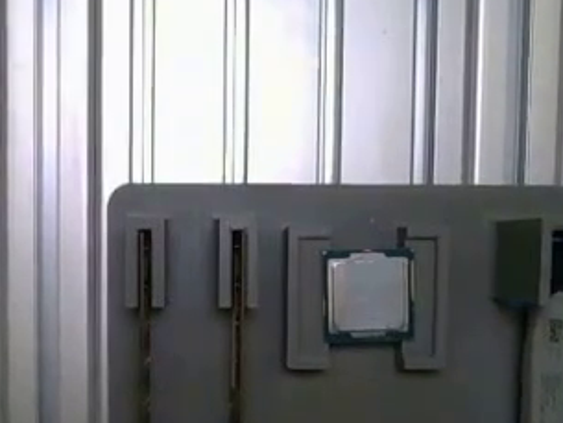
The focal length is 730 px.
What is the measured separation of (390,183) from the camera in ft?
1.040

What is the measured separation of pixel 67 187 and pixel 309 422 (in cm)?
14.0

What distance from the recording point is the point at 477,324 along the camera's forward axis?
0.312 metres

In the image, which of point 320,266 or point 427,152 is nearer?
point 320,266

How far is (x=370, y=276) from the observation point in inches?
11.63

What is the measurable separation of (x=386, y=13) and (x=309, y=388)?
15.8 centimetres

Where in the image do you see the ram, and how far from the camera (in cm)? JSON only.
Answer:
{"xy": [233, 385], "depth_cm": 29.5}

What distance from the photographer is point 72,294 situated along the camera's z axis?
11.66 inches

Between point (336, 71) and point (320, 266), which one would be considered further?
point (336, 71)

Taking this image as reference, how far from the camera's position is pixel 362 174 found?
316 millimetres

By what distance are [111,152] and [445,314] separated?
151 mm

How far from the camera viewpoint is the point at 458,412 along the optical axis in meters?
0.309

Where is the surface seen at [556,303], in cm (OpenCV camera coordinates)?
(10.2, 3.5, 28.7)

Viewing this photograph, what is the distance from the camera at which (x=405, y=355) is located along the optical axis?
0.982ft

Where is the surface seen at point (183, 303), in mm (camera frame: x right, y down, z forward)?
(-40, 38, 295)

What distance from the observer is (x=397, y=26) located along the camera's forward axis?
32.2 cm

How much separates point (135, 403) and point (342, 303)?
0.094m
